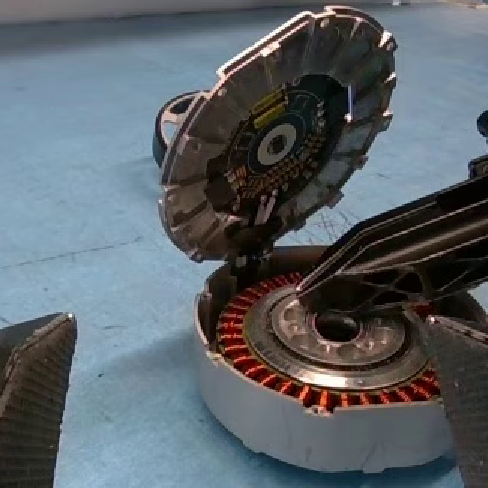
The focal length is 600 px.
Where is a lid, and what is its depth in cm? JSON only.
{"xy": [266, 147], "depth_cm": 18.0}
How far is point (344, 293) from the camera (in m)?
0.185
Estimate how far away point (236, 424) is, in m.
0.186
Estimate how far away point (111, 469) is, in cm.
18.7
